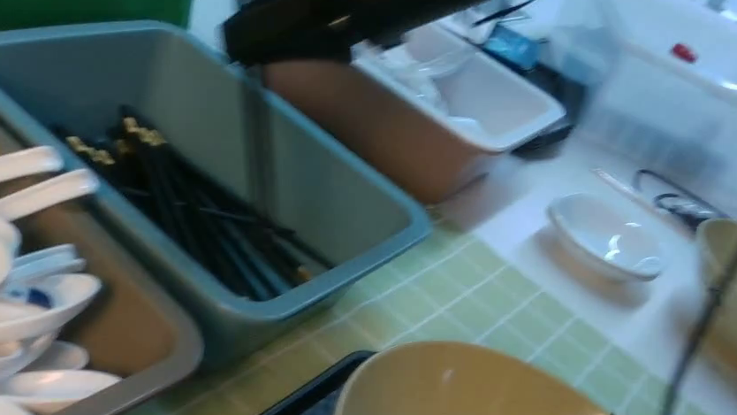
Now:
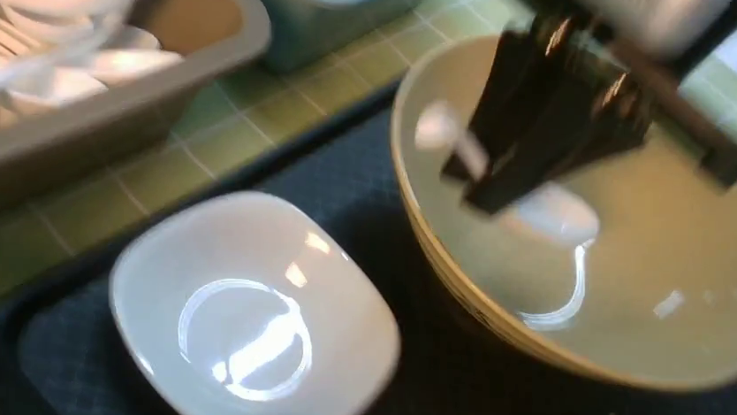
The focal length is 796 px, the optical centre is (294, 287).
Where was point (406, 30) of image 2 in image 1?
[326, 326]
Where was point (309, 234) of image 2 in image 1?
out of view
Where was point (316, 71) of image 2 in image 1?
[241, 370]
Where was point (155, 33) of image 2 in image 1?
[85, 345]
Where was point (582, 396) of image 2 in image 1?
out of view
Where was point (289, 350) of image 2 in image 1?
out of view
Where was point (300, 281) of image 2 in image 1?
out of view
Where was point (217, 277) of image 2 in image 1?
out of view
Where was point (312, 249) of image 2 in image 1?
out of view
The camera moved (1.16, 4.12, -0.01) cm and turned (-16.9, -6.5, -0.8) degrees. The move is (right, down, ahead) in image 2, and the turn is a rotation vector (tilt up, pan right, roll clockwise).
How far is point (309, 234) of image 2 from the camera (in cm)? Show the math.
Match in image 1: out of view, so can't triangulate
Depth by eye ≈ 41.8 cm
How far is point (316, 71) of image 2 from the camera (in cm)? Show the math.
Match in image 1: (241, 370)
Lens distortion: small
Corrected for the turn = (241, 370) rotated by (16.9, 6.5, 0.8) degrees = (332, 133)
Disparity in y = 133 − 71 = 62 px
Pixels from centre = 133 − 287 = -154 px
Depth = (focal length × move down − pixels from centre × move ahead) ÷ disparity = (796 × 4.12 − (-154) × (-0.01)) ÷ 62 = (3279.52 − 1.54) ÷ 62 = 3277.98 ÷ 62 = 52.9 cm
